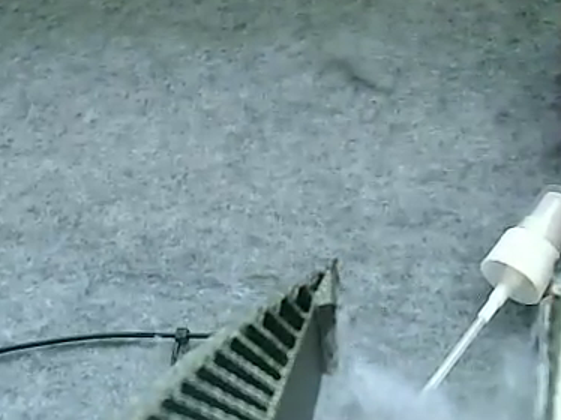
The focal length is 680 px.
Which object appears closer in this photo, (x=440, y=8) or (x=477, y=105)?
(x=477, y=105)

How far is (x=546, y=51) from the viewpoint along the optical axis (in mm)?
291

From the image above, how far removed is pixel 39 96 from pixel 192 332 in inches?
6.09

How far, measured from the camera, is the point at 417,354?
0.235m

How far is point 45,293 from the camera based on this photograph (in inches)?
11.12

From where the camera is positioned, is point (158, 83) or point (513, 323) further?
point (158, 83)

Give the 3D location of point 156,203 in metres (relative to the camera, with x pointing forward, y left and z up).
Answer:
(0.294, 0.052, 0.003)

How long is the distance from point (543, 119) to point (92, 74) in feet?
0.706

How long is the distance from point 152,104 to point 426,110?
128 millimetres

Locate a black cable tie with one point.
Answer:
(92,338)

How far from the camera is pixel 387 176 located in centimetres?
27.6

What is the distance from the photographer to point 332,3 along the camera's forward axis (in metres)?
0.335

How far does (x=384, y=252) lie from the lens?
0.258 meters

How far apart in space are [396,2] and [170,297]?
6.99 inches

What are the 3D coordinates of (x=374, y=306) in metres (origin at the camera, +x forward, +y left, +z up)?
(0.248, -0.034, -0.036)

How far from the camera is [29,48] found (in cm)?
36.2

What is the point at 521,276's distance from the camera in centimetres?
22.2

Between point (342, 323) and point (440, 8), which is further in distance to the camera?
point (440, 8)
